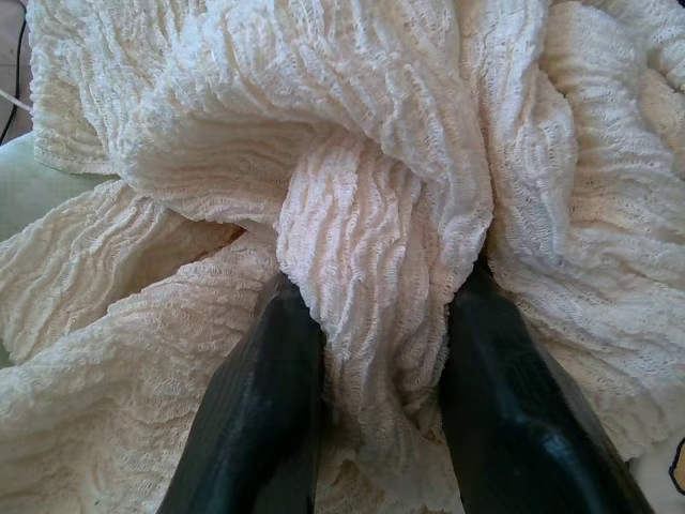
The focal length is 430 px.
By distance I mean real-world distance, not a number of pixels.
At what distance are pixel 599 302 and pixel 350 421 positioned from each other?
4.9 centimetres

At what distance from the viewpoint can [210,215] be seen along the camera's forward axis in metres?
0.088

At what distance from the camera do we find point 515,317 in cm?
6.7

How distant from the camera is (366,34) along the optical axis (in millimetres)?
61

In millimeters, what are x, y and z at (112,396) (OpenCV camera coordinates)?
(-43, 27, 81)

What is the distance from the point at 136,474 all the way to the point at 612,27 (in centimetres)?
12.2

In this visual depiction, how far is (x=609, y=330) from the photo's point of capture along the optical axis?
0.076 meters

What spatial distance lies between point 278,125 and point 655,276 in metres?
0.071

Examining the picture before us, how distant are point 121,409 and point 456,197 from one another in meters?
0.073

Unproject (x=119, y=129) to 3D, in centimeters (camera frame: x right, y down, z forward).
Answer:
(-4.6, -2.5, 8.8)

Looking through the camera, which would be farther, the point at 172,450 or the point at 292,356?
the point at 172,450

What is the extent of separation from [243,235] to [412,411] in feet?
0.167

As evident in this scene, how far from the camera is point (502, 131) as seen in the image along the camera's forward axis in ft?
0.225

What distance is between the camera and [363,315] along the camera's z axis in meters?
0.067

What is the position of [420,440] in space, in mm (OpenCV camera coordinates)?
(14, 34, 77)

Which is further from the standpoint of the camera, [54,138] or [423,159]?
[54,138]

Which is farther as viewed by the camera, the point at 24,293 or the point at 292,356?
the point at 24,293

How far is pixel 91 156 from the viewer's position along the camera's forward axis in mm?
102

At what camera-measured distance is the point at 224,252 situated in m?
0.093

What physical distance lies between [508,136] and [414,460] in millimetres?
58

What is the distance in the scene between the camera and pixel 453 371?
7.0 centimetres
